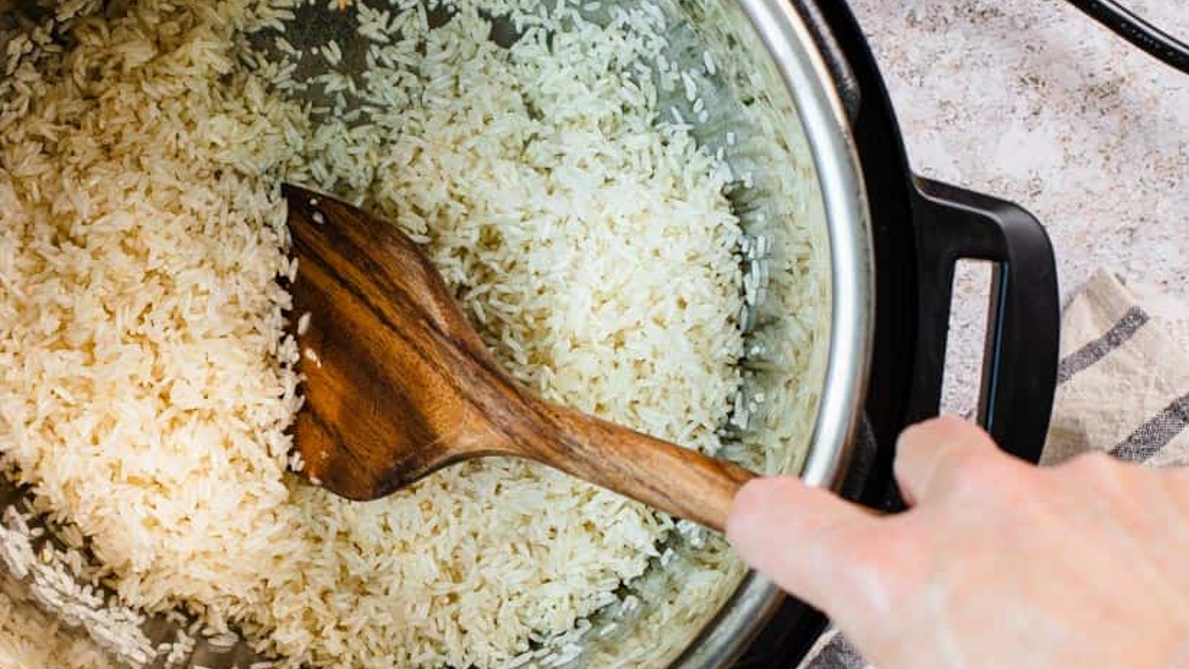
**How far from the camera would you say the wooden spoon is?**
About 45.7 cm.

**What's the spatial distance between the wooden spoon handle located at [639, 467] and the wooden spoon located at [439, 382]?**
About 6.6 cm.

